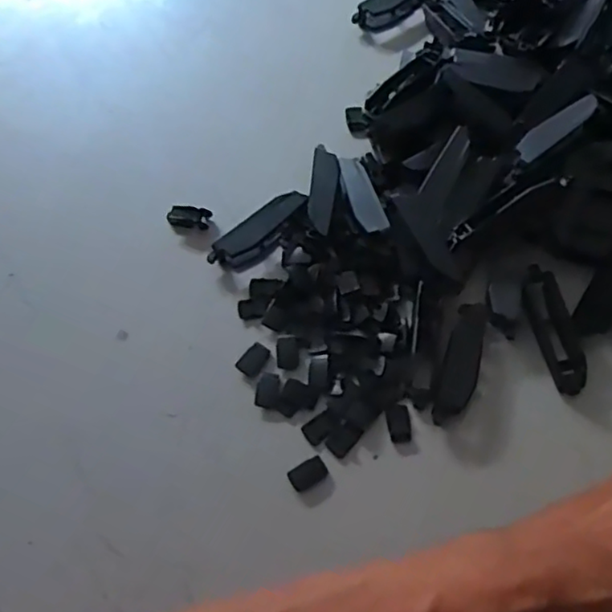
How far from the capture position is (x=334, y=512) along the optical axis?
346 millimetres

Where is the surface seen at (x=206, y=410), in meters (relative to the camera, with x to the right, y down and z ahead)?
(-0.057, 0.060, 0.378)

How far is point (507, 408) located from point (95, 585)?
24.3 centimetres

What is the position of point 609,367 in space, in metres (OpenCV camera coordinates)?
(0.176, 0.035, 0.367)

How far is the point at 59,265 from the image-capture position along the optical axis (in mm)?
457

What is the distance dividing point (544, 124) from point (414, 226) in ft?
0.326

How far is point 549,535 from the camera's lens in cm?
29.5

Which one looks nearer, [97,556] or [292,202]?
[97,556]

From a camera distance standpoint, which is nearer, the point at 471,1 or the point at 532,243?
the point at 532,243

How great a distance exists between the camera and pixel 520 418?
0.359 meters

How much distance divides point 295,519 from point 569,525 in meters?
0.138

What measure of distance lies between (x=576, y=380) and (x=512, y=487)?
0.240ft

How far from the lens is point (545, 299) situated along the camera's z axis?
1.240 feet

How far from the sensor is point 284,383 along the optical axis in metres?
0.377

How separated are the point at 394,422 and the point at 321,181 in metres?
0.162

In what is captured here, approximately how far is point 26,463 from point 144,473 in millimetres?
136

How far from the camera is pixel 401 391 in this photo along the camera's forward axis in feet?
1.214

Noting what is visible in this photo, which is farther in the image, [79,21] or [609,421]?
[79,21]

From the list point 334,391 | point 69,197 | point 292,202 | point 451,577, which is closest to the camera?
point 451,577

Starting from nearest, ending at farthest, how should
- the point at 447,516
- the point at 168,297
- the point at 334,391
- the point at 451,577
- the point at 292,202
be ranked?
1. the point at 451,577
2. the point at 447,516
3. the point at 334,391
4. the point at 292,202
5. the point at 168,297

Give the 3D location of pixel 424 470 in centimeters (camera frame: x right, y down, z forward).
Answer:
(6.5, 8.9, 35.2)

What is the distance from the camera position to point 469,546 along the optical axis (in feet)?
1.000

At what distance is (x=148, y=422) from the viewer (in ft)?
1.246
